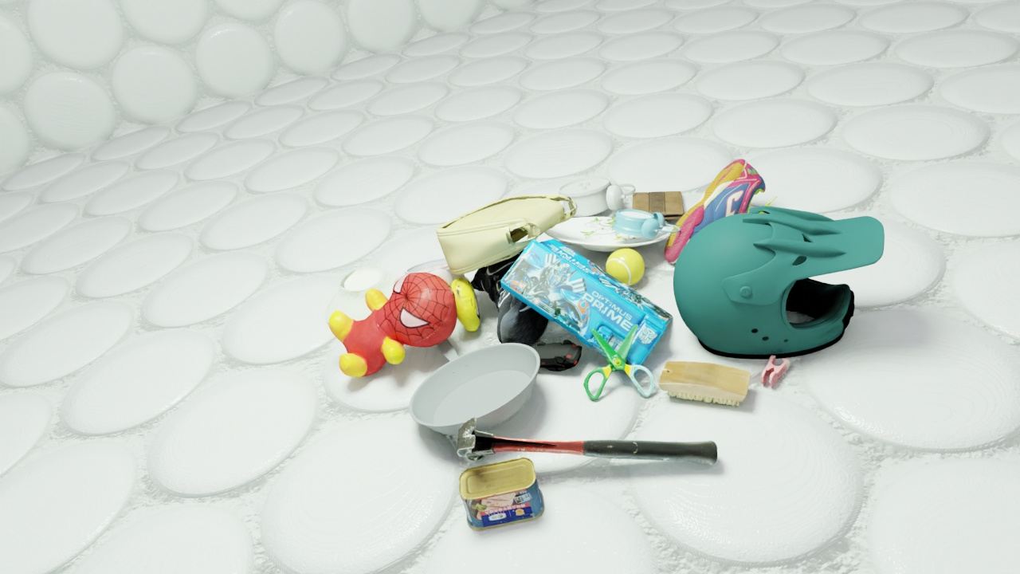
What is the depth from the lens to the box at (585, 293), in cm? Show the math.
Edge pixels: (518, 257), (655, 347)
Real size across the line of sight ≈ 25.1 cm
Size in pixels = √((655 - 518)² + (347 - 257)²) = 164 px
Focal length ≈ 730 px
Depth = focal length × real size / size in pixels = 730 × 25.1 / 164 = 111.7 cm
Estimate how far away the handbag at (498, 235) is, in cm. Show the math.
Edge pixels: (443, 255), (574, 201)
Real size across the line of sight ≈ 24.0 cm
Size in pixels = √((574 - 443)² + (255 - 201)²) = 142 px
Depth = focal length × real size / size in pixels = 730 × 24.0 / 142 = 123.4 cm
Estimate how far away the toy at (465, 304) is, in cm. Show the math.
Edge pixels: (459, 277), (471, 332)
Real size across the line of sight ≈ 9.4 cm
Size in pixels = √((471 - 459)² + (332 - 277)²) = 56 px
Depth = focal length × real size / size in pixels = 730 × 9.4 / 56 = 122.5 cm
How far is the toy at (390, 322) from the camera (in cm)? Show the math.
Edge pixels: (340, 358), (456, 305)
Real size across the line of sight ≈ 20.6 cm
Size in pixels = √((456 - 340)² + (358 - 305)²) = 128 px
Depth = focal length × real size / size in pixels = 730 × 20.6 / 128 = 117.5 cm
